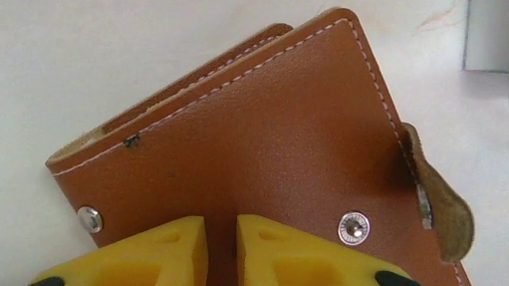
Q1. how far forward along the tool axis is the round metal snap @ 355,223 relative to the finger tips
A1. Still 0.6 centimeters.

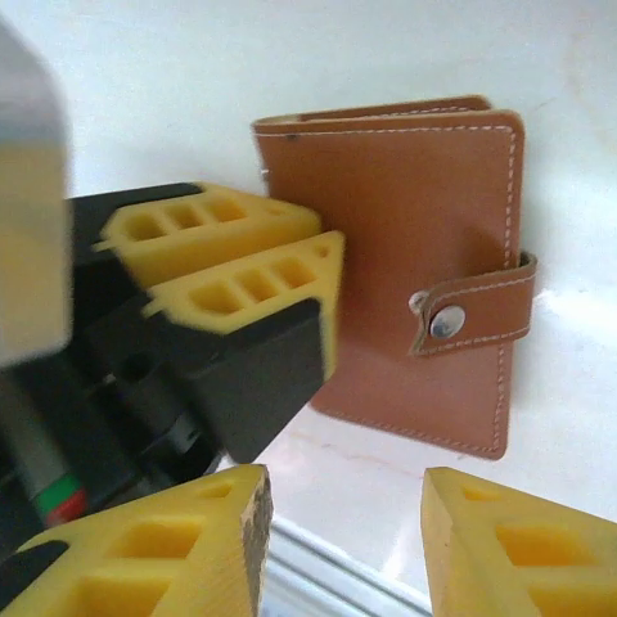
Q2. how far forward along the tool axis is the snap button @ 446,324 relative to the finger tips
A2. Still 4.4 centimeters.

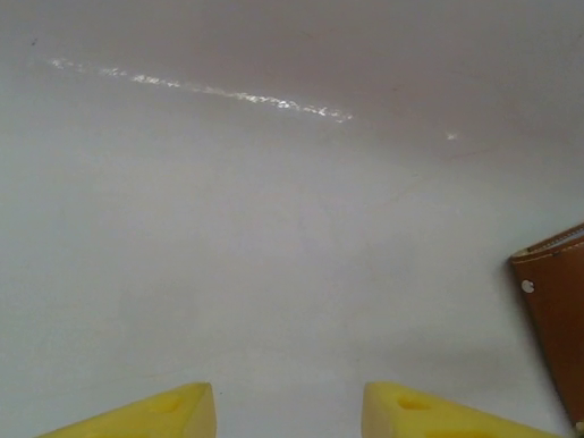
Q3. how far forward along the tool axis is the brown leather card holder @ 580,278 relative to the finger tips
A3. Still 10.9 centimeters.

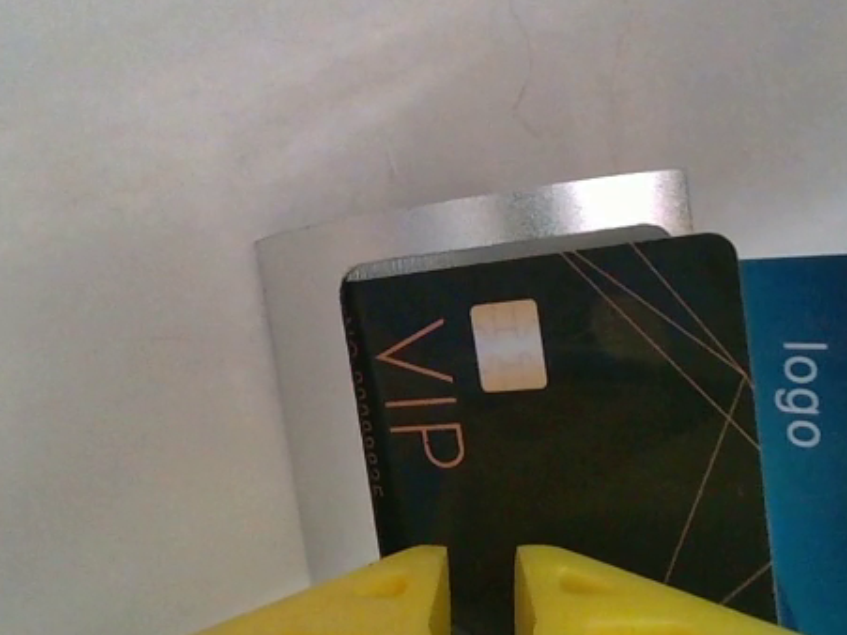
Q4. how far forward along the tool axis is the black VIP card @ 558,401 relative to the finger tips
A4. Still 0.6 centimeters.

